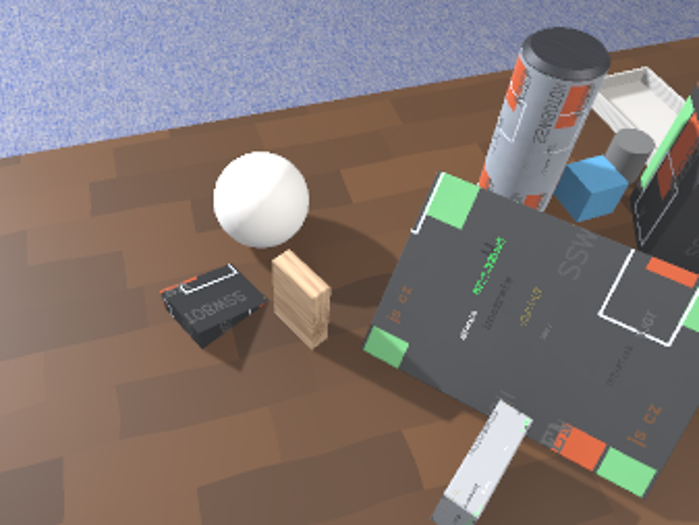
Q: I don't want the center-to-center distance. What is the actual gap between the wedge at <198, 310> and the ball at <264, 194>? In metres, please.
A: 0.017
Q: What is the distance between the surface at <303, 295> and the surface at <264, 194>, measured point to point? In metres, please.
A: 0.079
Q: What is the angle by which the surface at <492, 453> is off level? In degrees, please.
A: 0
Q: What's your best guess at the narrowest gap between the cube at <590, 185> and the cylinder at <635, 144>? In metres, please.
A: 0.016
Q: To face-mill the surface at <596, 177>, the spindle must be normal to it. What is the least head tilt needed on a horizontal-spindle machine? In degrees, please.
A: 89
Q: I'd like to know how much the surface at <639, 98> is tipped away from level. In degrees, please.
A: 1
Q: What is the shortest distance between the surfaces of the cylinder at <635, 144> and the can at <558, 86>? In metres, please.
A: 0.055
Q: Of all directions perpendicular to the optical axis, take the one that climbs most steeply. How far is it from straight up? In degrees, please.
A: 52
